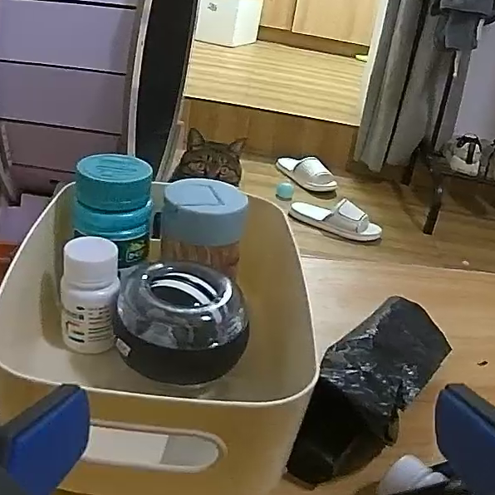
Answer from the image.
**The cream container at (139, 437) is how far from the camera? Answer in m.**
0.238 metres.

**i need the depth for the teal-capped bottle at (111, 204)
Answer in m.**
0.332 metres.

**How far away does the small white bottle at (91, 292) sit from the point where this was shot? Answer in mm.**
315 millimetres.

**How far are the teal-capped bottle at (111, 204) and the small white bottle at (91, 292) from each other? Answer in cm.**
5.0 centimetres.

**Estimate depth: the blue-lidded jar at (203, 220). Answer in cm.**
33.7 centimetres.

